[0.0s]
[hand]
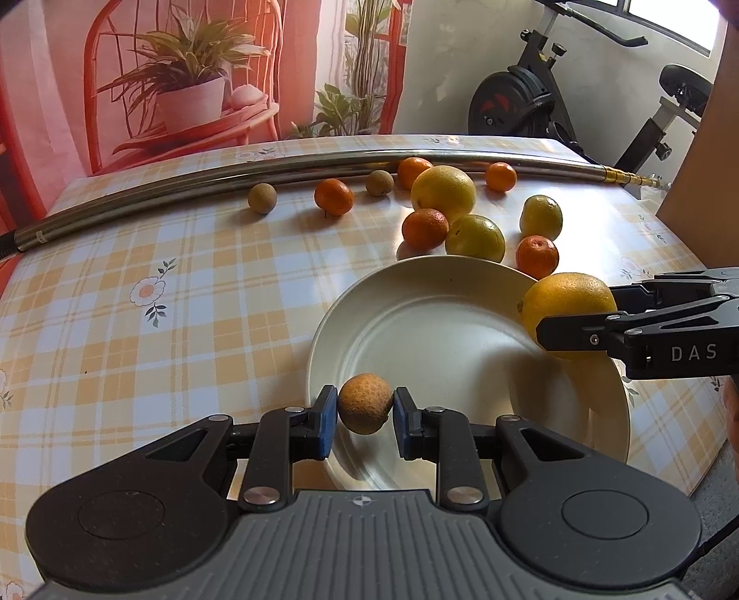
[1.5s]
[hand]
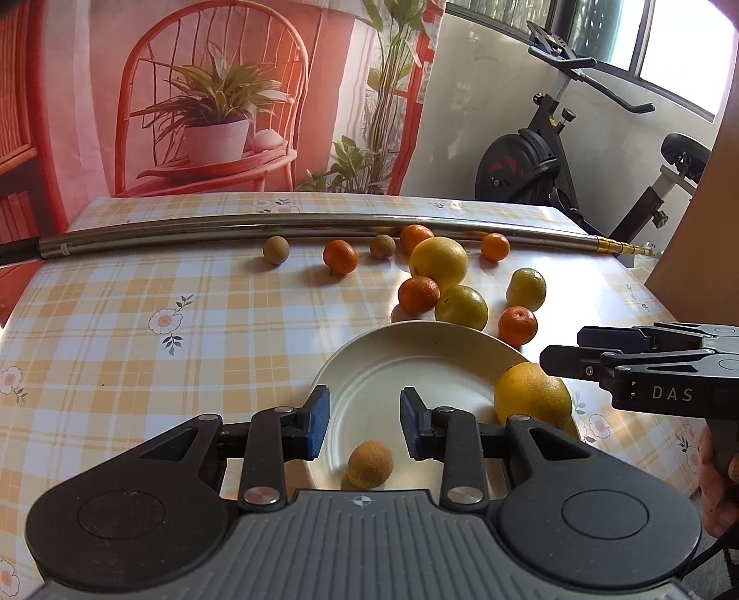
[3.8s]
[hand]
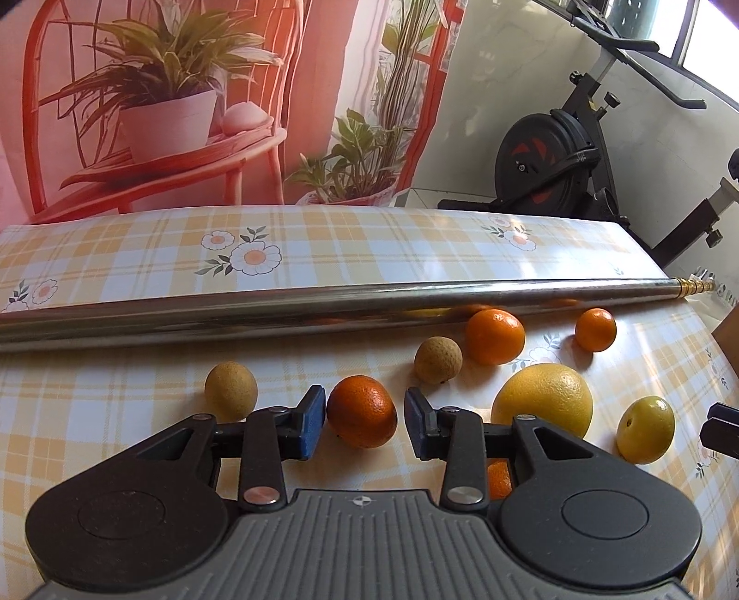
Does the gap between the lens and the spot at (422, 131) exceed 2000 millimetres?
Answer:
nope
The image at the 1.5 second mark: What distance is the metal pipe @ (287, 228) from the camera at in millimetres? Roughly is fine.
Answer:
368
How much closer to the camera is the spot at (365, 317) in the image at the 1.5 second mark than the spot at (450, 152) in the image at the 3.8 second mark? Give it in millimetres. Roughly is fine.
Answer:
984
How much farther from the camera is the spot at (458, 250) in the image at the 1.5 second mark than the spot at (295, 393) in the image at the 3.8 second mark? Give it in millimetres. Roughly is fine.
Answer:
146
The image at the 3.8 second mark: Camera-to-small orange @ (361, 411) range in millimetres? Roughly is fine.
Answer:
146
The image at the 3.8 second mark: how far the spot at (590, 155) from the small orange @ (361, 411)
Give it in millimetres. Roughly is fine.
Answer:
1122
